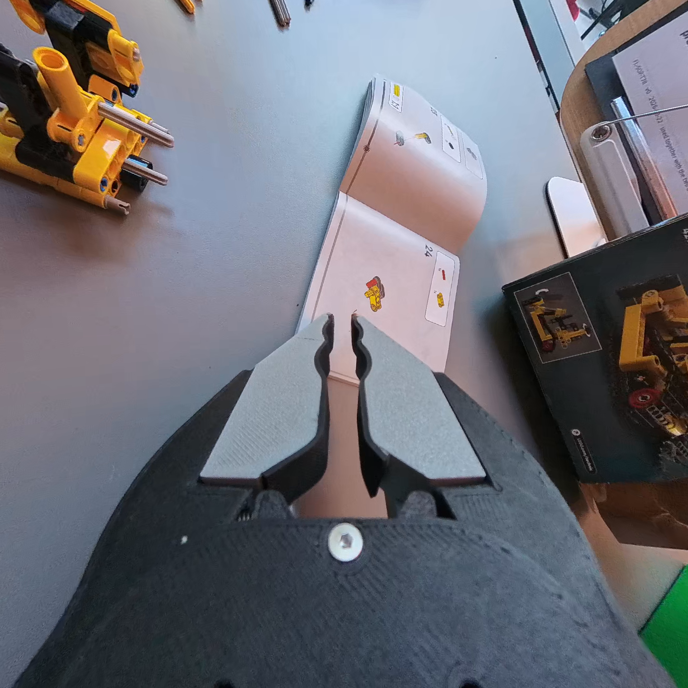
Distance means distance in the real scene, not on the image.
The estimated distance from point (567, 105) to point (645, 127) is 5.7 cm.
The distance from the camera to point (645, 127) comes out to 20.6 cm.
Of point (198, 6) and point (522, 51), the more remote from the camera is point (522, 51).
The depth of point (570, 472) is 22.4 cm.
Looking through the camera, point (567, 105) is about 23.2 cm away.
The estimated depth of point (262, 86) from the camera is 18.4 cm.
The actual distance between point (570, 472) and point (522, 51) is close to 48.4 cm.
